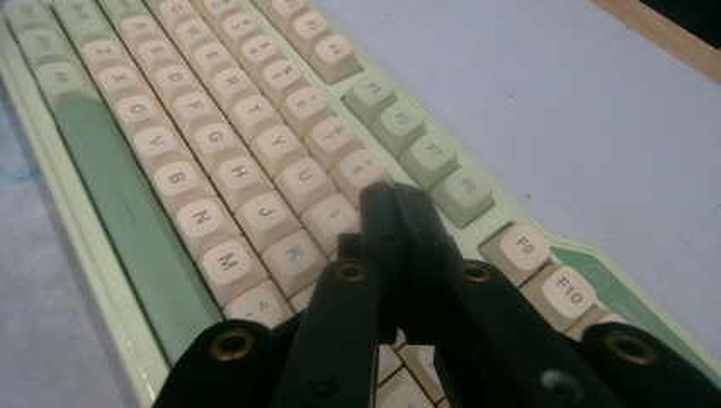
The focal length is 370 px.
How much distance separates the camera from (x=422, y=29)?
24.7 cm

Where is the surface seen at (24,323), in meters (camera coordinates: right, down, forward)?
(-0.115, 0.041, 0.126)

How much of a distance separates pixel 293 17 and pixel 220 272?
0.125 meters

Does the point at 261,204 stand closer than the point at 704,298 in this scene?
Yes

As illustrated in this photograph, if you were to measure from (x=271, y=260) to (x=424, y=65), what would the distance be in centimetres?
16.5

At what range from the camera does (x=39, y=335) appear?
125 mm

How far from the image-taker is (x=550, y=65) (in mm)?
246

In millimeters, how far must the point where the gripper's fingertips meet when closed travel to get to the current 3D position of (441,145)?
47

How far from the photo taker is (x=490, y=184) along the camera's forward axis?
0.144 meters

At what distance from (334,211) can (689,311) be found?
0.551 ft

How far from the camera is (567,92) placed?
0.234 meters

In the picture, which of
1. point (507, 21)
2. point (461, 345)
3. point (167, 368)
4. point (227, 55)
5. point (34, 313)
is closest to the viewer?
point (461, 345)

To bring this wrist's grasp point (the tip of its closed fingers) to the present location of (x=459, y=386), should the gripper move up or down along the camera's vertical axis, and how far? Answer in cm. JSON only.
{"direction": "down", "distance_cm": 2.7}

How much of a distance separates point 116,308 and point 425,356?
95 mm

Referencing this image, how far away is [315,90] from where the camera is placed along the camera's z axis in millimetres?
153

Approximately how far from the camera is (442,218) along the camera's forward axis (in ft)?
0.453

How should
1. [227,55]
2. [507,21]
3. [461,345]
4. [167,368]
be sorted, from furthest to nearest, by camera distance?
[507,21]
[227,55]
[167,368]
[461,345]

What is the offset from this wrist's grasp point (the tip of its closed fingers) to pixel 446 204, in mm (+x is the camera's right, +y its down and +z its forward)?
(23, -6, 24)

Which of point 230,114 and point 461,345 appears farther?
point 230,114

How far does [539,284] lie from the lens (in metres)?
0.121

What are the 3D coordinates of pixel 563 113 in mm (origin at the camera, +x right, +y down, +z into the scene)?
(124, -55, 223)

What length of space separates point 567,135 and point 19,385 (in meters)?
0.267

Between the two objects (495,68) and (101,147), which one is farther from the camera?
(495,68)

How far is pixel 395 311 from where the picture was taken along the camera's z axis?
0.267ft

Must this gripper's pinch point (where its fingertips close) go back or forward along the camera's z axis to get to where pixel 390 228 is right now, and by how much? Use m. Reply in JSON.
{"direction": "back", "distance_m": 0.028}

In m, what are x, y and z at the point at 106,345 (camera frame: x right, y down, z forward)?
(-0.087, 0.049, 0.126)
